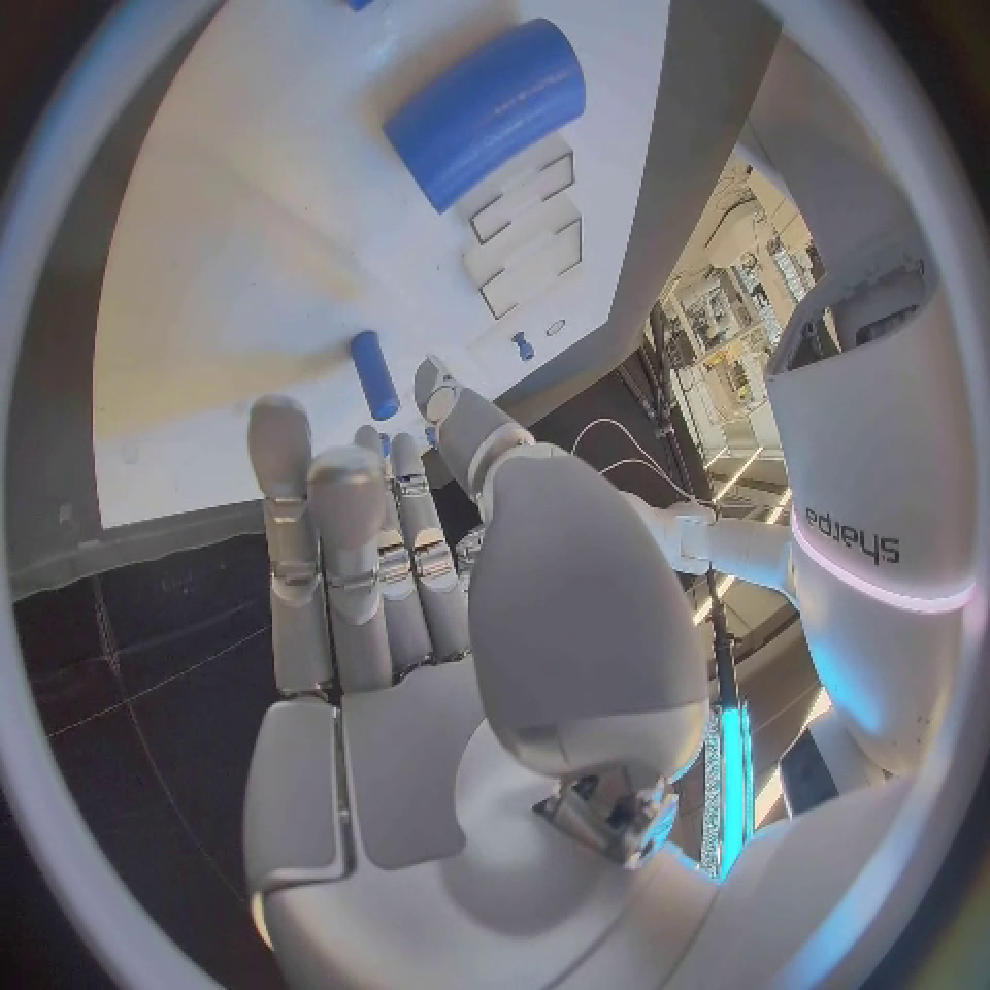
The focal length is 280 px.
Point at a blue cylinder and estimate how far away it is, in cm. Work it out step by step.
Position in the image: (366, 349)
Opposite edges: (361, 332), (387, 417)
Apparent size = sqrt((387 - 361)^2 + (417 - 332)^2) = 89 px
Actual size ≈ 4.4 cm
Distance = focal length * actual size / apparent size = 280 * 4.4 / 89 = 13.8 cm
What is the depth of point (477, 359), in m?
0.25
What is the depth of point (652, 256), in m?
0.23
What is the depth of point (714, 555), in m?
0.41
